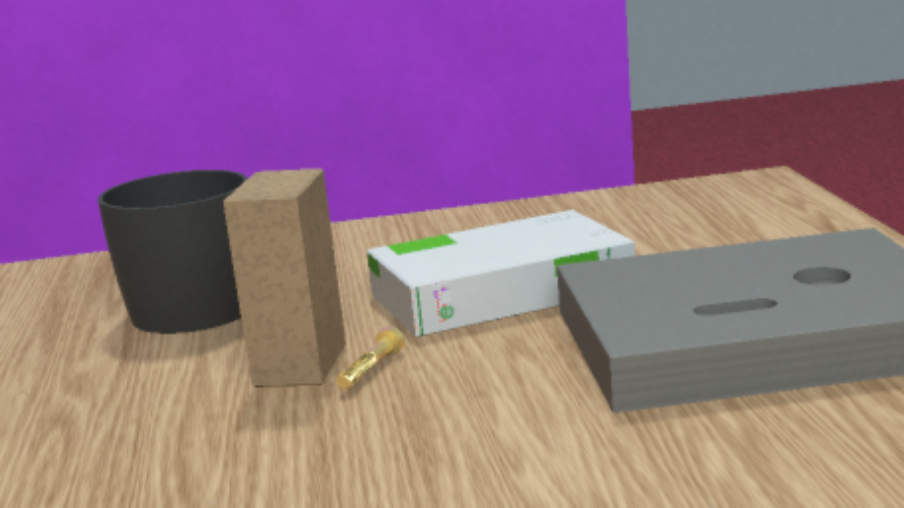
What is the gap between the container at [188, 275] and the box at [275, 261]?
3.5 cm.

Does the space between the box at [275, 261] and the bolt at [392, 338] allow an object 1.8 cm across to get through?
No.

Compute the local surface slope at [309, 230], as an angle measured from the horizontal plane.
89 deg.

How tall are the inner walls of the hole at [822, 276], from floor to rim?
0.5 cm.

